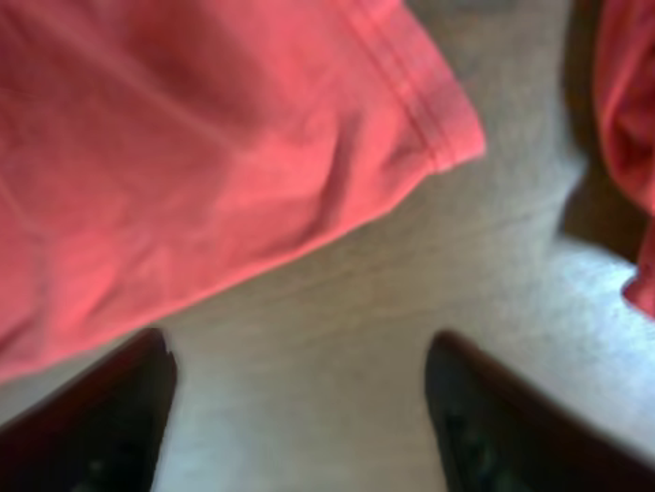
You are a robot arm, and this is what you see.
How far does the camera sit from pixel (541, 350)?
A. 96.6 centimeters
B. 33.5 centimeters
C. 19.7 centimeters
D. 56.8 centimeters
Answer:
C. 19.7 centimeters
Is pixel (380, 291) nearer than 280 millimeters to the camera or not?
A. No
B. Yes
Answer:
B. Yes
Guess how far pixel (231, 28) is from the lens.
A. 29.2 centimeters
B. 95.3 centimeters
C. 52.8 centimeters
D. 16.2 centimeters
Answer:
D. 16.2 centimeters
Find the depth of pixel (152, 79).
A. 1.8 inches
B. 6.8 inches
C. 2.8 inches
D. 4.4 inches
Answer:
B. 6.8 inches
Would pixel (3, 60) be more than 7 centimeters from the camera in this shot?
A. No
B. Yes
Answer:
B. Yes
